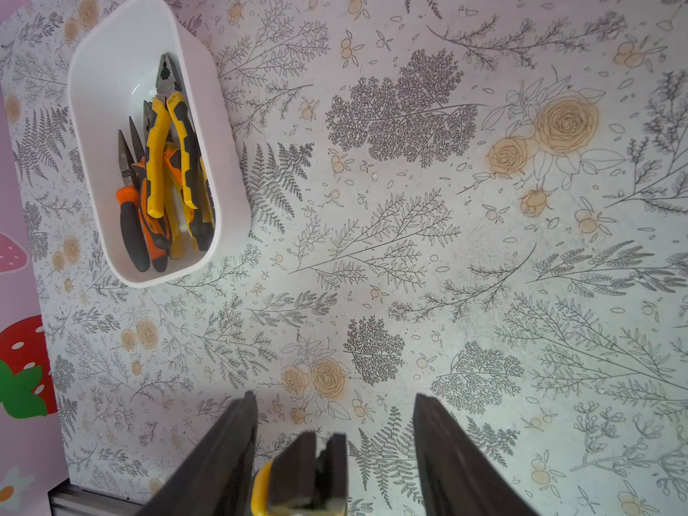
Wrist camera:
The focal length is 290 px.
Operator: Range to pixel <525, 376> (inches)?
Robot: 9.8
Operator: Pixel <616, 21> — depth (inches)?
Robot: 8.2
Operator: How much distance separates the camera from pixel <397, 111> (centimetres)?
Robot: 25.7
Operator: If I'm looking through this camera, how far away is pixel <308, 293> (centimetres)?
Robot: 30.2
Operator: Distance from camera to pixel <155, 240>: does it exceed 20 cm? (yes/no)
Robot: Yes.
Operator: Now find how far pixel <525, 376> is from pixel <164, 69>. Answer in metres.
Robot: 0.450
